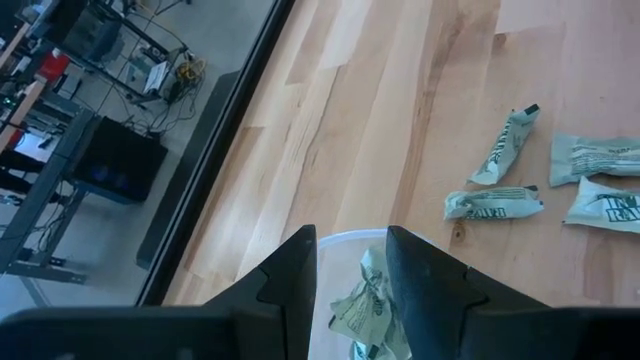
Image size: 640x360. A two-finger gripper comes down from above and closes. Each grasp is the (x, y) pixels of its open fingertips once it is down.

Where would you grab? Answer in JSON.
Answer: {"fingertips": [[463, 170], [529, 168]]}

